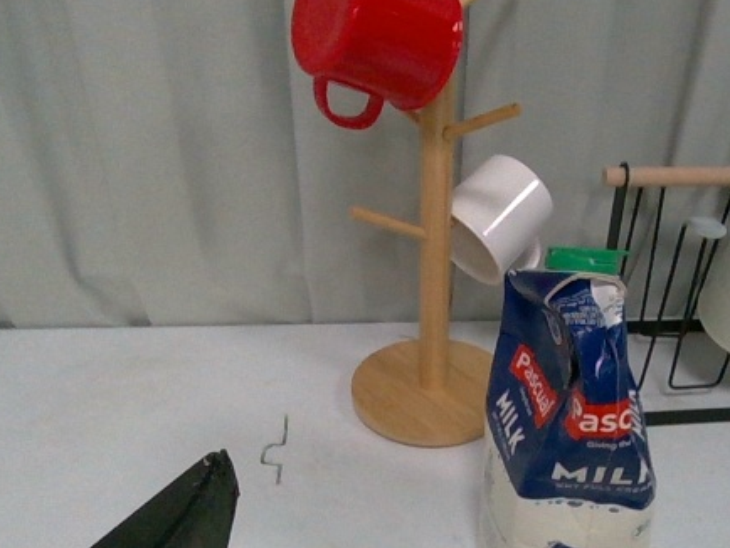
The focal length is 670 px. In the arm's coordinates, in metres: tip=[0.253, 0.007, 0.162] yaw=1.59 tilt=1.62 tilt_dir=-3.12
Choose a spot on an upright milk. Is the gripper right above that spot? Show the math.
Upright milk: pixel (566, 458)
Spot straight below the gripper: below the image
Offset right in the image ~ 0.051 m
Offset up in the image ~ 0.144 m
Image right, in the arm's axes = (cos(yaw), sin(yaw)) = (cos(1.59), sin(1.59)) = (-0.019, 1.000)
Image up, in the arm's axes = (-sin(yaw), cos(yaw)) = (-1.000, -0.019)
Move = offset right * image right + offset up * image up = 0.051 * (-0.019, 1.000) + 0.144 * (-1.000, -0.019) = (-0.145, 0.048) m
Goal = tip + move = (0.253, 0.007) + (-0.145, 0.048) = (0.108, 0.055) m
Length of the move = sqrt((-0.145)**2 + 0.048**2) = 0.153 m
Lined up (within 0.02 m)? 0.153 >= 0.02, so no
